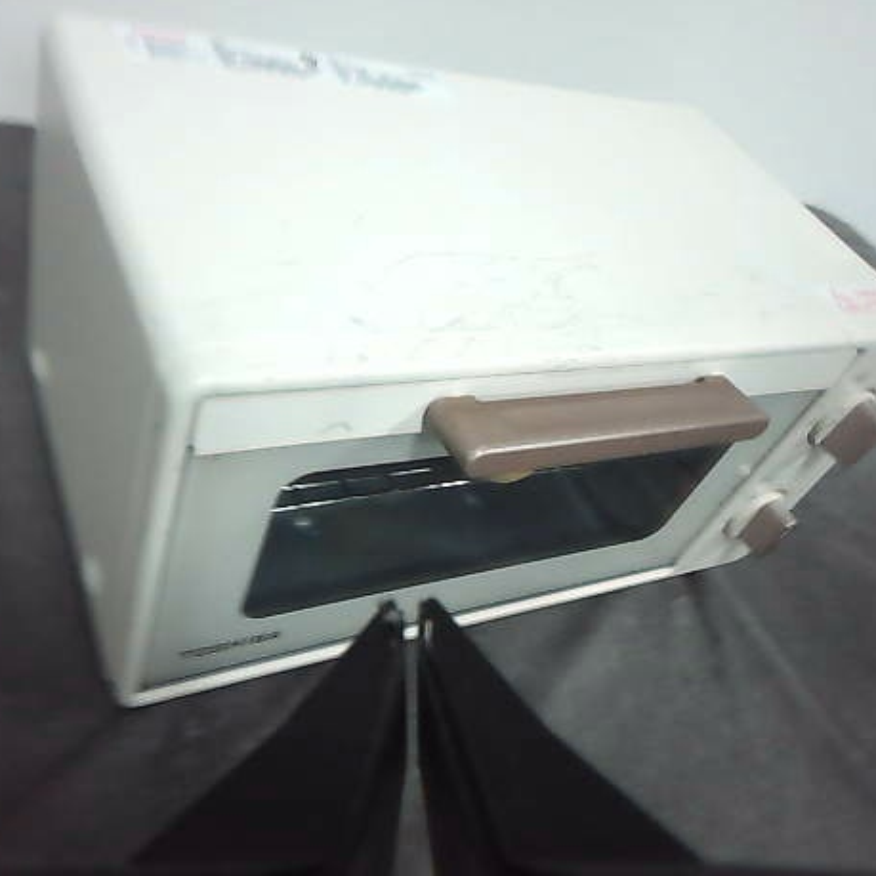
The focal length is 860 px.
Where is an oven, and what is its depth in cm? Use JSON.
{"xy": [438, 285], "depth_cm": 29.8}
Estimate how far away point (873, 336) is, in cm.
37.9
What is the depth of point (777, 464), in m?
0.44
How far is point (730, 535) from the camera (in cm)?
48.1
